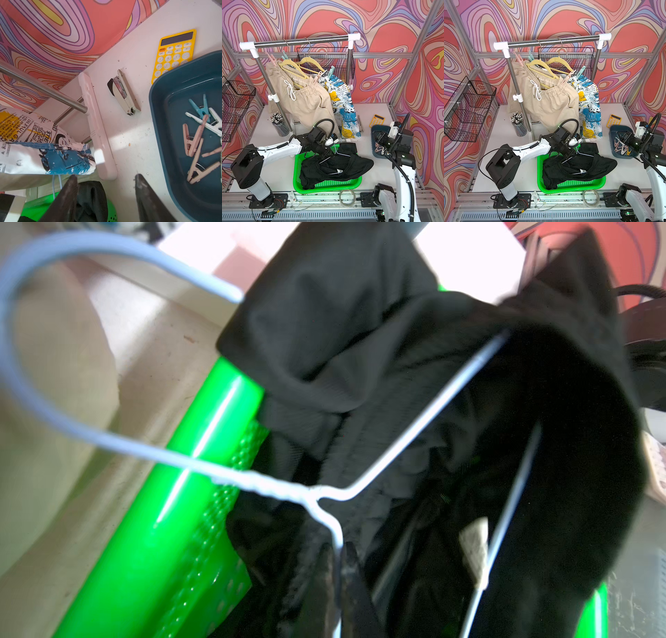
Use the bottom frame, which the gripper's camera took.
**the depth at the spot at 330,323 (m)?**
Approximately 0.089 metres

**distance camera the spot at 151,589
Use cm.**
Approximately 7.1 centimetres

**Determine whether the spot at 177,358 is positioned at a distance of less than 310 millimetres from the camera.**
Yes

